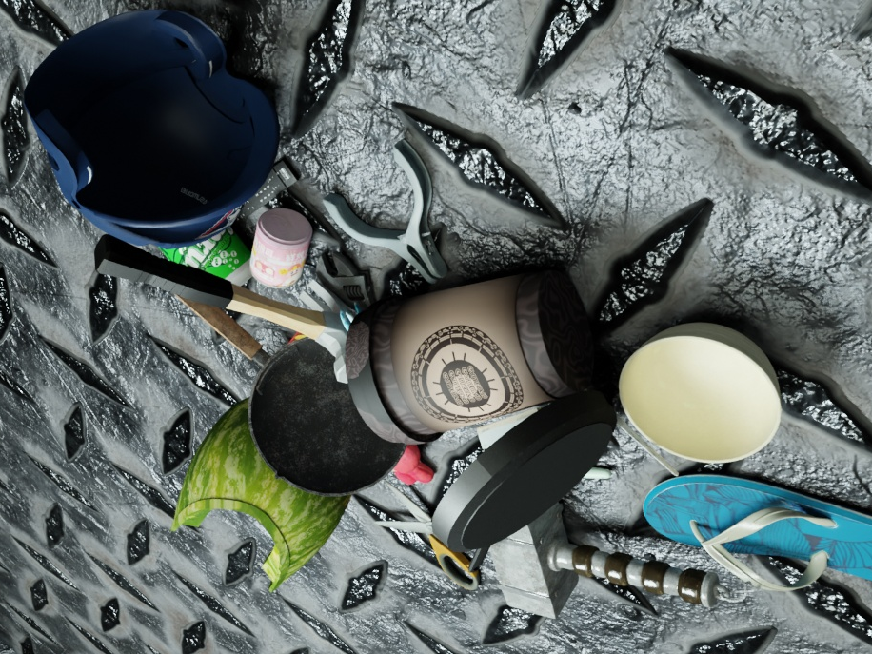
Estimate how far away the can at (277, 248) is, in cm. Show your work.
Edge pixels: (281, 207), (281, 288)
Actual size ≈ 9.8 cm
Size in pixels = 288 − 207 = 81 px
Focal length ≈ 870 px
Distance = focal length × actual size ÷ size in pixels = 870 × 9.8 ÷ 81 = 105.3 cm
